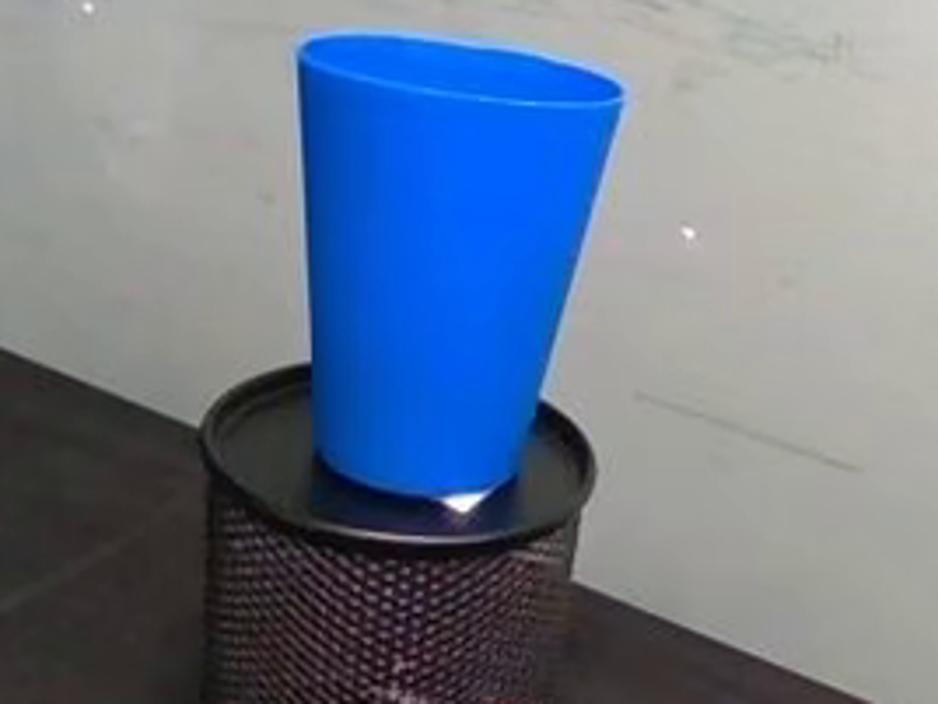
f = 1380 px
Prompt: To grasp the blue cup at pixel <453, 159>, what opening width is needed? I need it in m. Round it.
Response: ~0.05 m.

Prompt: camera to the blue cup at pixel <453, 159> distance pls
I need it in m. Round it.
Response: ~0.24 m.

